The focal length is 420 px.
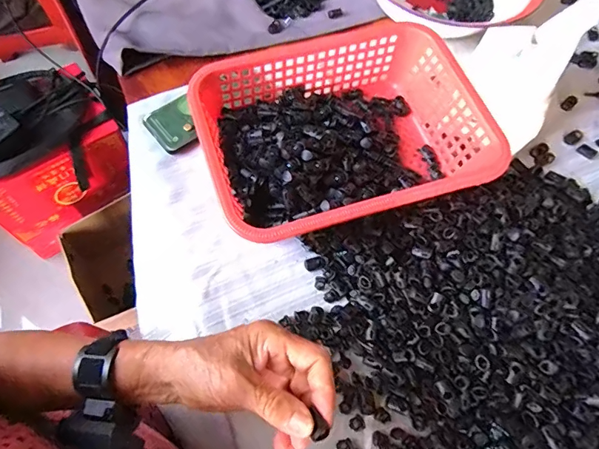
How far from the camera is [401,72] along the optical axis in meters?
0.54

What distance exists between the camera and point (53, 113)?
0.72 meters

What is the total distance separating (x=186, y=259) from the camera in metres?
0.45

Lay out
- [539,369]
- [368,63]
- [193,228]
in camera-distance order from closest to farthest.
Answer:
[539,369], [193,228], [368,63]

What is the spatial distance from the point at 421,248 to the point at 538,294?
108mm

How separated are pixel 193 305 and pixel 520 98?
1.442 ft

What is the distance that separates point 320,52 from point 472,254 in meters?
0.28

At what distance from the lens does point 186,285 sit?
0.44 meters

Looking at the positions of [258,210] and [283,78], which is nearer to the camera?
[258,210]

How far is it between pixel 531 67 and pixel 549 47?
26 millimetres

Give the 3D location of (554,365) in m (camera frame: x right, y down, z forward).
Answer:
(0.219, 0.123, 0.401)

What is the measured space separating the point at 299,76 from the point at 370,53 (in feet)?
0.30

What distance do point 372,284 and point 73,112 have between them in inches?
25.10

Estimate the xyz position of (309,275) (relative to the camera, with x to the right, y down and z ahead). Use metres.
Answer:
(0.009, 0.055, 0.457)

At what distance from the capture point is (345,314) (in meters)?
0.43

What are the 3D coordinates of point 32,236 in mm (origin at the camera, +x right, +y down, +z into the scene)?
(-561, 26, 815)

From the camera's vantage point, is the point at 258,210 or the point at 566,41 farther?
the point at 566,41

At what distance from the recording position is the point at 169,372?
0.28 m

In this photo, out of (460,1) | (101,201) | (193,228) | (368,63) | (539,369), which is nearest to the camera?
(539,369)

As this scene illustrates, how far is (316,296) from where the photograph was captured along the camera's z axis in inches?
17.72

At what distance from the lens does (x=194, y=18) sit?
1.915 ft

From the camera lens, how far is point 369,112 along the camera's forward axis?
53.8cm

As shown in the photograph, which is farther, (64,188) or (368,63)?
(64,188)
